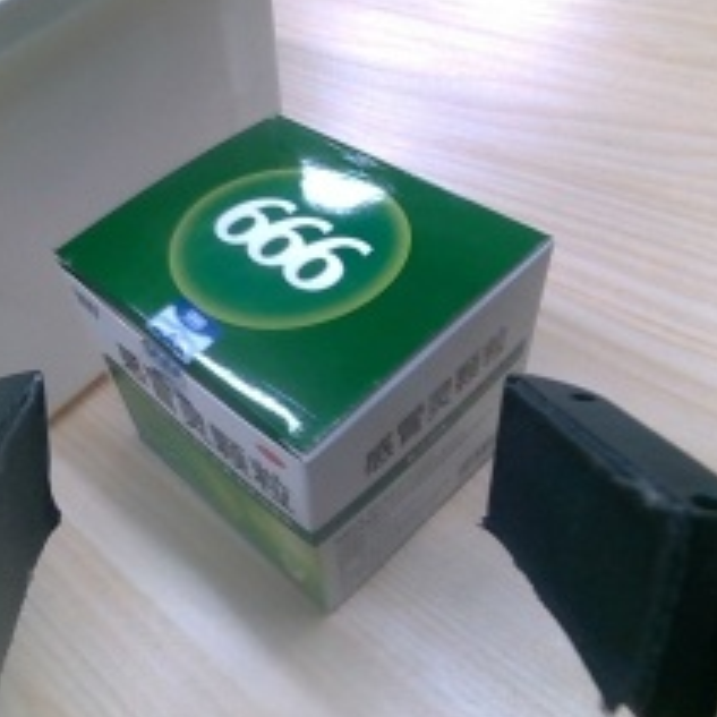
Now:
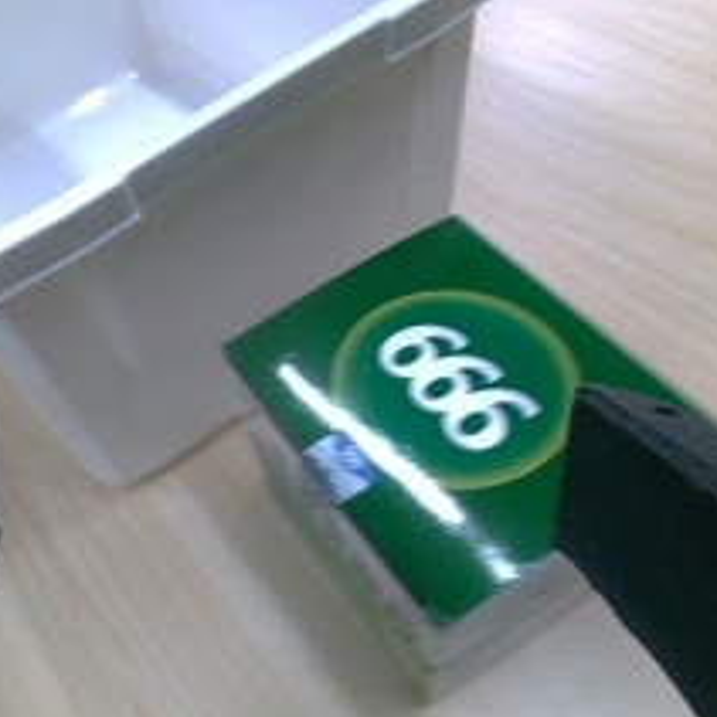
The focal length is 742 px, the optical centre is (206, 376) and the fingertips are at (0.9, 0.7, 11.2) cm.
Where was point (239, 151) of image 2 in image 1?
[41, 35]
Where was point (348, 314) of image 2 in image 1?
[179, 204]
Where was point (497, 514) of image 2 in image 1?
[346, 341]
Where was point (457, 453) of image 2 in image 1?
[299, 296]
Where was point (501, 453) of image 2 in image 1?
[340, 289]
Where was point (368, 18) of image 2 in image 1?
out of view
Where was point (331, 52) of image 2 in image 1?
out of view
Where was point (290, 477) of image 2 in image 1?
[144, 379]
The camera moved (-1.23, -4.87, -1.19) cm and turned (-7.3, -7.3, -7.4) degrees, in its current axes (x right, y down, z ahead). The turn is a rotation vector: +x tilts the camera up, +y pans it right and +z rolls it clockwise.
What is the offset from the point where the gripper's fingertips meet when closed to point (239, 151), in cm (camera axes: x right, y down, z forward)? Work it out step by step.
In image 1: (41, 35)
Lens distortion: small
Corrected for the turn = (41, 35) rotated by (7.3, 7.3, 7.4) degrees = (183, -94)
Disparity in y = -94 - 151 = -245 px
Pixels from centre = -94 - 376 = -470 px
Depth = (focal length * move down - pixels from centre * move ahead) / disparity = (742 * (-4.87) - (-470) * (-1.19)) / (-245) = (-3613.54 - 559.3) / (-245) = -4172.84 / (-245) = 17.0 cm
Right of the camera = (x - centre x) * depth / focal length = (239 - 206) * 17.0 / 742 = 0.8 cm
Down from the camera = (y - centre y) * depth / focal length = (151 - 376) * 17.0 / 742 = -5.2 cm
From the fingertips = (right, down, depth) - fingertips = (0.8, -5.2, 17.0) - (0.9, 0.7, 11.2) = (-0.1, -5.9, 5.8) cm
Between the fingers? no
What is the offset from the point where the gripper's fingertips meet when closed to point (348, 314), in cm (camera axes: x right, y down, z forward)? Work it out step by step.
In image 1: (179, 204)
Lens distortion: small
Corrected for the turn = (179, 204) rotated by (7.3, 7.3, 7.4) degrees = (304, 104)
Disparity in y = 104 - 314 = -210 px
Pixels from centre = 104 - 376 = -272 px
Depth = (focal length * move down - pixels from centre * move ahead) / disparity = (742 * (-4.87) - (-272) * (-1.19)) / (-210) = (-3613.54 - 323.68) / (-210) = -3937.22 / (-210) = 18.7 cm
Right of the camera = (x - centre x) * depth / focal length = (348 - 206) * 18.7 / 742 = 3.6 cm
Down from the camera = (y - centre y) * depth / focal length = (314 - 376) * 18.7 / 742 = -1.6 cm
From the fingertips = (right, down, depth) - fingertips = (3.6, -1.6, 18.7) - (0.9, 0.7, 11.2) = (2.7, -2.3, 7.5) cm
Between the fingers? no
